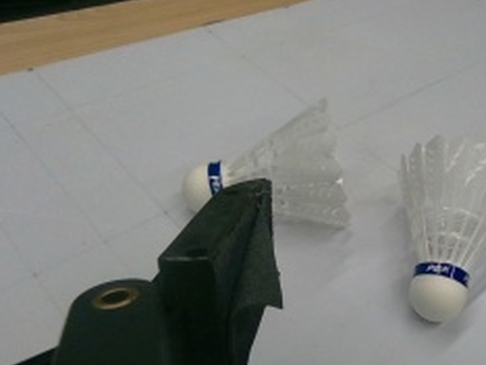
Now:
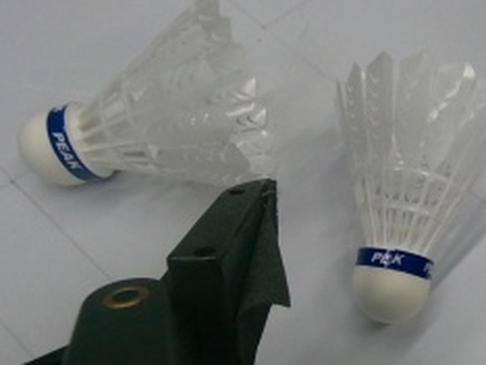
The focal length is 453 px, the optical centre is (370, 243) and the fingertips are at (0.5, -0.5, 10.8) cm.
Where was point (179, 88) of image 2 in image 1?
[309, 148]
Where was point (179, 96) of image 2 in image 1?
[308, 152]
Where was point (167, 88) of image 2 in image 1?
[300, 147]
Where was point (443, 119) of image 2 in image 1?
[478, 177]
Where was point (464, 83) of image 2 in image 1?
out of view
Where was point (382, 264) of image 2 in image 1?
[435, 272]
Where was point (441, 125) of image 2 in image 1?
[476, 181]
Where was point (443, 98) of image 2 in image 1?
[477, 164]
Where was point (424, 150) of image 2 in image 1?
[464, 197]
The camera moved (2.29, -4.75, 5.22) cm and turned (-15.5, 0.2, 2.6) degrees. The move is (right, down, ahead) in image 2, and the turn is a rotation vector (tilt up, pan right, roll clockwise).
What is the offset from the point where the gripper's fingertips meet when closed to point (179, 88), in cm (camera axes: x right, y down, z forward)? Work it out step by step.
In image 1: (309, 148)
Lens distortion: small
With the camera's turn undone = (309, 148) rotated by (15.5, -0.2, -2.6) degrees = (293, 12)
Parallax in x = 293 - 179 = 114 px
Pixels from centre = 293 - 370 = -77 px
Depth = (focal length × move right - pixels from centre × move ahead) / parallax = (453 × 2.29 - (-77) × 5.22) / 114 = (1037.37 - (-401.94)) / 114 = 1439.31 / 114 = 12.6 cm
Right of the camera = (x - centre x) × depth / focal length = (179 - 370) × 12.6 / 453 = -5.3 cm
Down from the camera = (y - centre y) × depth / focal length = (88 - 243) × 12.6 / 453 = -4.3 cm
From the fingertips = (right, down, depth) - fingertips = (-5.3, -4.3, 12.6) - (0.5, -0.5, 10.8) = (-5.8, -3.8, 1.8) cm
Is that point where the fingertips would close? no
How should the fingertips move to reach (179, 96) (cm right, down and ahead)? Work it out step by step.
In image 1: (308, 152)
Lens distortion: small
With the camera's turn undone = (308, 152) rotated by (15.5, -0.2, -2.6) degrees = (293, 17)
Parallax in x = 293 - 179 = 114 px
Pixels from centre = 293 - 370 = -77 px
Depth = (focal length × move right - pixels from centre × move ahead) / parallax = (453 × 2.29 - (-77) × 5.22) / 114 = (1037.37 - (-401.94)) / 114 = 1439.31 / 114 = 12.6 cm
Right of the camera = (x - centre x) × depth / focal length = (179 - 370) × 12.6 / 453 = -5.3 cm
Down from the camera = (y - centre y) × depth / focal length = (96 - 243) × 12.6 / 453 = -4.1 cm
From the fingertips = (right, down, depth) - fingertips = (-5.3, -4.1, 12.6) - (0.5, -0.5, 10.8) = (-5.8, -3.6, 1.8) cm
Is that point where the fingertips would close? no
